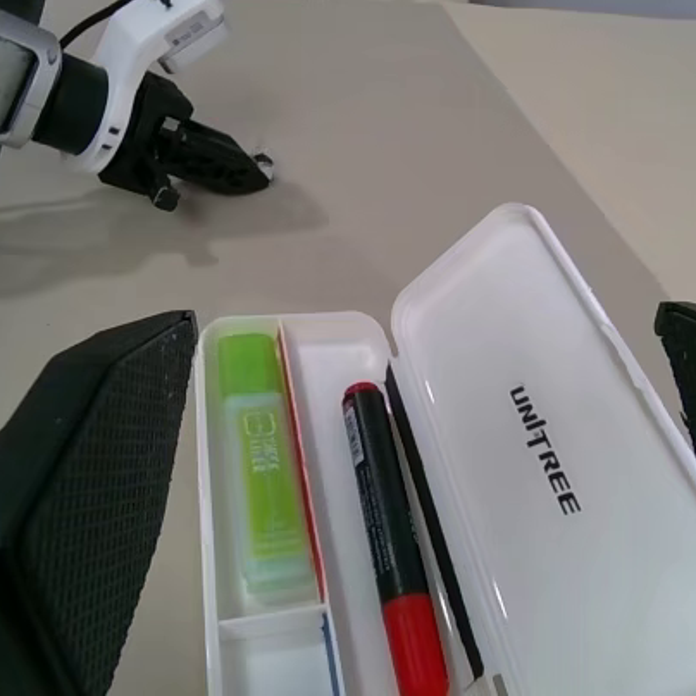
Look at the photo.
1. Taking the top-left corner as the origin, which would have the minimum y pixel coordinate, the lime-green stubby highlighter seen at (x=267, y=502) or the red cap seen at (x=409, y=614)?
The lime-green stubby highlighter.
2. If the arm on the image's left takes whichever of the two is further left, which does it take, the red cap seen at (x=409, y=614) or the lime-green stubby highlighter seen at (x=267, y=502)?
The lime-green stubby highlighter.
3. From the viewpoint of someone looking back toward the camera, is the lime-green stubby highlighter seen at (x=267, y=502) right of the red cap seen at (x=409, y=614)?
Yes.
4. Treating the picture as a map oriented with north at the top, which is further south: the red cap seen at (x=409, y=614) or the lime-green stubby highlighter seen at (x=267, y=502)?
The red cap.
